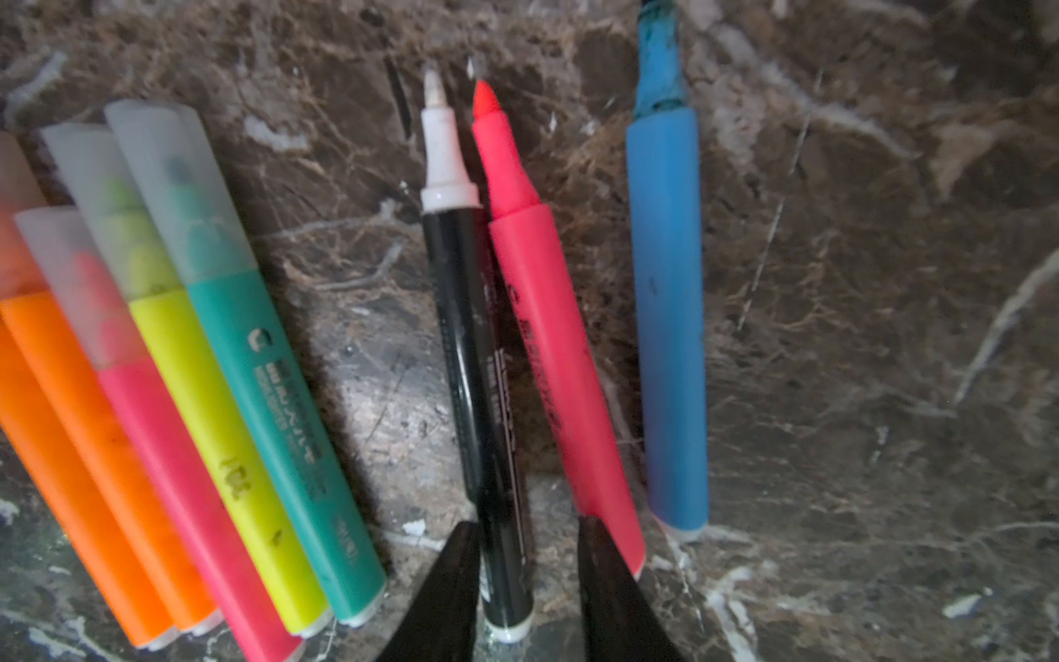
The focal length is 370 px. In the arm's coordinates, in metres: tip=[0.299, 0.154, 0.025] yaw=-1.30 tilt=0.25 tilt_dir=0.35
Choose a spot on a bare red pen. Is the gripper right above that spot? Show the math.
Bare red pen: pixel (524, 230)
Spot straight below the gripper: (530, 526)
Error right in the picture ≈ -0.002 m
Error up in the picture ≈ 0.072 m
Picture right, in the arm's axes = (cos(yaw), sin(yaw)) = (cos(-1.30), sin(-1.30)) = (0.267, -0.964)
Picture up, in the arm's axes = (-sin(yaw), cos(yaw)) = (0.964, 0.267)
Move = error right × picture right + error up × picture up = -0.002 × (0.267, -0.964) + 0.072 × (0.964, 0.267) = (0.069, 0.021) m
Target = tip + move = (0.299, 0.154) + (0.069, 0.021) = (0.368, 0.175) m
Distance to move = √(0.069² + 0.021²) = 0.072 m
Lined up (within 0.02 m)? 0.072 ≥ 0.02, so no
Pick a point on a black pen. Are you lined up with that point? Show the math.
Black pen: pixel (454, 214)
Spot straight below the gripper: (530, 526)
Error right in the picture ≈ -0.017 m
Error up in the picture ≈ 0.075 m
Picture right, in the arm's axes = (cos(yaw), sin(yaw)) = (cos(-1.30), sin(-1.30)) = (0.267, -0.964)
Picture up, in the arm's axes = (-sin(yaw), cos(yaw)) = (0.964, 0.267)
Move = error right × picture right + error up × picture up = -0.017 × (0.267, -0.964) + 0.075 × (0.964, 0.267) = (0.068, 0.036) m
Target = tip + move = (0.299, 0.154) + (0.068, 0.036) = (0.367, 0.190) m
Distance to move = √(0.068² + 0.036²) = 0.077 m
Lined up (within 0.02 m)? 0.077 ≥ 0.02, so no
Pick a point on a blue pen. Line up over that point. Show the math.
Blue pen: pixel (663, 129)
Spot straight below the gripper: (530, 526)
Error right in the picture ≈ 0.026 m
Error up in the picture ≈ 0.090 m
Picture right, in the arm's axes = (cos(yaw), sin(yaw)) = (cos(-1.30), sin(-1.30)) = (0.267, -0.964)
Picture up, in the arm's axes = (-sin(yaw), cos(yaw)) = (0.964, 0.267)
Move = error right × picture right + error up × picture up = 0.026 × (0.267, -0.964) + 0.090 × (0.964, 0.267) = (0.094, -0.001) m
Target = tip + move = (0.299, 0.154) + (0.094, -0.001) = (0.393, 0.153) m
Distance to move = √(0.094² + (-0.001)²) = 0.094 m
Lined up already (within 0.02 m)? 0.094 ≥ 0.02, so no
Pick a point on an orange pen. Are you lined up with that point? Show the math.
Orange pen: pixel (145, 525)
Spot straight below the gripper: (530, 526)
Error right in the picture ≈ -0.106 m
Error up in the picture ≈ -0.002 m
Picture right, in the arm's axes = (cos(yaw), sin(yaw)) = (cos(-1.30), sin(-1.30)) = (0.267, -0.964)
Picture up, in the arm's axes = (-sin(yaw), cos(yaw)) = (0.964, 0.267)
Move = error right × picture right + error up × picture up = -0.106 × (0.267, -0.964) + (-0.002) × (0.964, 0.267) = (-0.030, 0.102) m
Target = tip + move = (0.299, 0.154) + (-0.030, 0.102) = (0.269, 0.256) m
Distance to move = √((-0.030)² + 0.102²) = 0.106 m
Lined up (within 0.02 m)? 0.106 ≥ 0.02, so no
